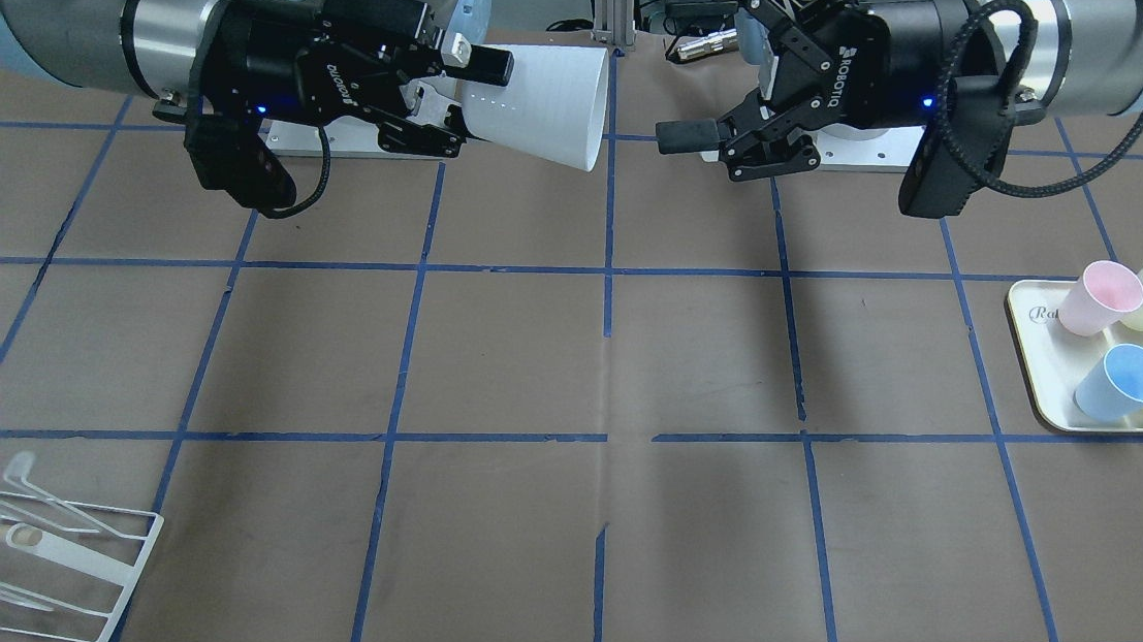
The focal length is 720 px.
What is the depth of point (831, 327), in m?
0.943
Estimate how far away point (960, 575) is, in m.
0.793
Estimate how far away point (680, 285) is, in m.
0.960
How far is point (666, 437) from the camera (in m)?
0.857
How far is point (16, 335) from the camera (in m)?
0.875
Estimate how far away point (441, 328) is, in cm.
91.3
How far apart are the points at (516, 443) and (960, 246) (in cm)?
67.1
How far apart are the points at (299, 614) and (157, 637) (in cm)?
13.5
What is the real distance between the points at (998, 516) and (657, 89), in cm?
78.6
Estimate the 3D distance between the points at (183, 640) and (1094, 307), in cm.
108.8
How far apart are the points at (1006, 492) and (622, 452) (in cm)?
45.0
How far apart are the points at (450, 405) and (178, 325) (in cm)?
36.4
